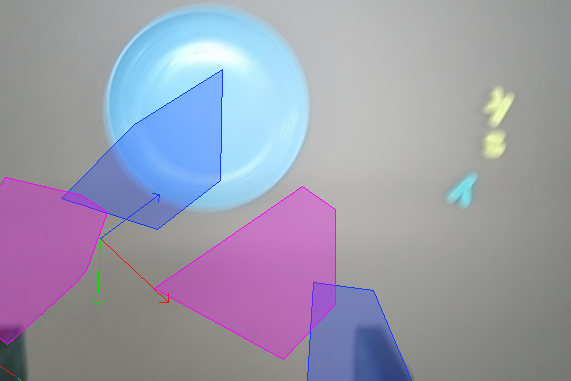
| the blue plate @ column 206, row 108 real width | 19.7 centimetres. |
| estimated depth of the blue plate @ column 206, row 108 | 56.0 centimetres. |
